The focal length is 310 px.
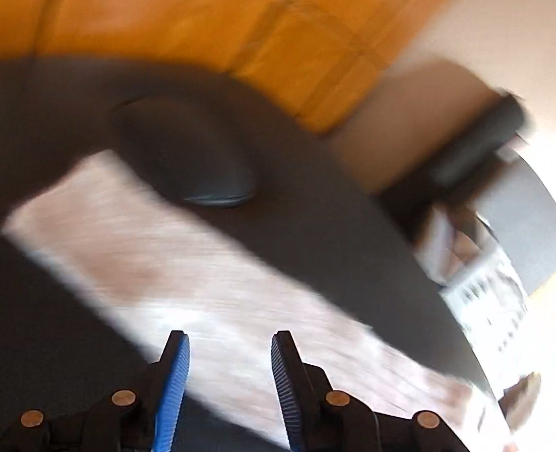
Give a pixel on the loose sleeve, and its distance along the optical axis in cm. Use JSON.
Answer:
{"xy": [185, 286], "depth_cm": 18.3}

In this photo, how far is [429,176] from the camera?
0.888 metres

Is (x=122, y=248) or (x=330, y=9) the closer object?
(x=122, y=248)

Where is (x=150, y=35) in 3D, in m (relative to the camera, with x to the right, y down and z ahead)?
(-0.160, -0.267, 0.340)

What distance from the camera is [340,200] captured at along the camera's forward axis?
393 mm

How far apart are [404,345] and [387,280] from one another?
3.17 inches

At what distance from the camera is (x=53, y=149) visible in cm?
18.3

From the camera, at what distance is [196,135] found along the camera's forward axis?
29.9 centimetres

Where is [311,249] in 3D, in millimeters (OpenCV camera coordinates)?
(31, 21, 286)

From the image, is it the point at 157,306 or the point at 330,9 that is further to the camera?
the point at 330,9

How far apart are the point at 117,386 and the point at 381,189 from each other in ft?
3.293

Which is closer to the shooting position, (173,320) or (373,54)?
(173,320)

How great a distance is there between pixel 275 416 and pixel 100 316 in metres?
0.118

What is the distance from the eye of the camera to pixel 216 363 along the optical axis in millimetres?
162

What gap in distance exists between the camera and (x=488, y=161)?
0.804m

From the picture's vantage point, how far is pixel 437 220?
2.462 feet

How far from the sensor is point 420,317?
34.3cm

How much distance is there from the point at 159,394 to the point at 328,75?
0.884 meters
